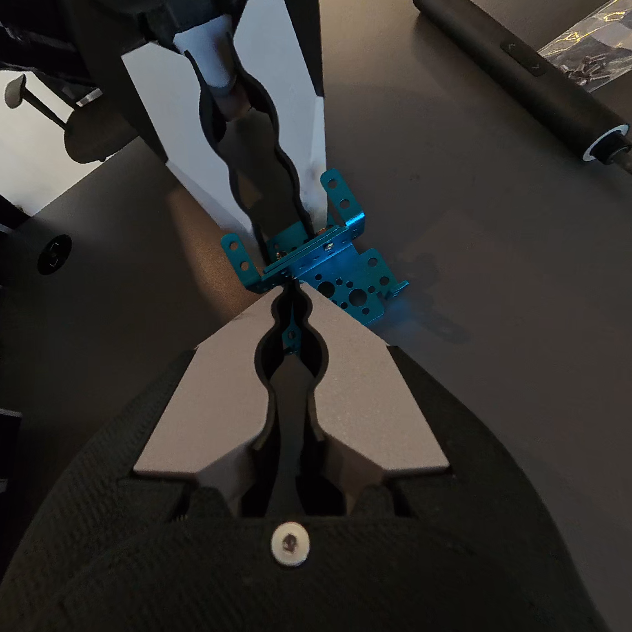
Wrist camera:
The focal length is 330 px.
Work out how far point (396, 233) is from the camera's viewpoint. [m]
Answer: Roughly 0.163 m
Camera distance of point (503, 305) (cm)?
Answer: Roughly 13.8 cm
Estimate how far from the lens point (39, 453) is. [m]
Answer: Roughly 0.181 m
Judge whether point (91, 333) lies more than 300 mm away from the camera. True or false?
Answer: False
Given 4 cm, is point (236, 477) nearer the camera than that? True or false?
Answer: False
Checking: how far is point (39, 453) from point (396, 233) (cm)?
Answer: Roughly 23.3 cm
